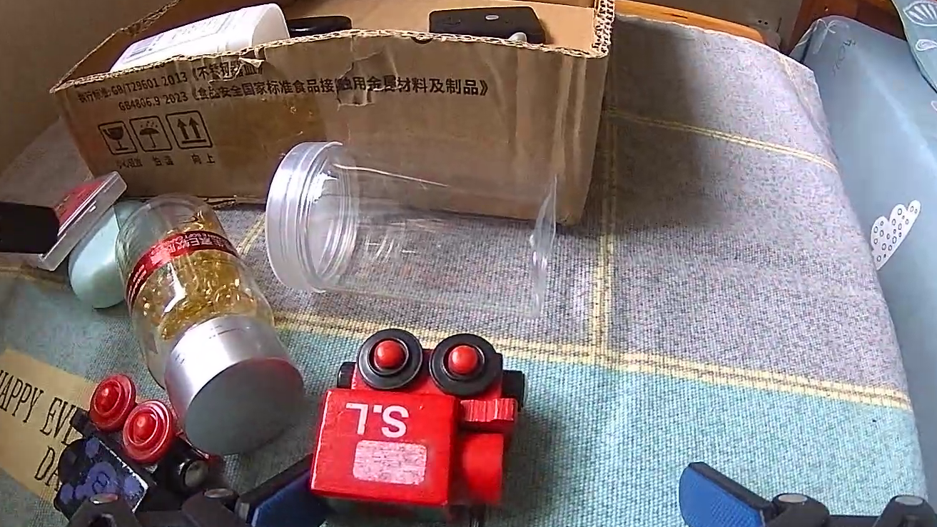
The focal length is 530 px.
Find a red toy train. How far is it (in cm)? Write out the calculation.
Location: (414, 429)
Endpoints: (324, 399), (507, 439)
Size in pixels = sqrt((507 - 324)**2 + (439 - 399)**2) = 187 px
Actual size ~ 4.9 cm
Distance = focal length * actual size / size in pixels = 530 * 4.9 / 187 = 13.9 cm
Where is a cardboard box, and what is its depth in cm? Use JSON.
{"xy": [485, 116], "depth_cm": 16.4}
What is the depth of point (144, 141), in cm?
18.3
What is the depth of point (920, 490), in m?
0.147
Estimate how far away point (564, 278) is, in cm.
19.5
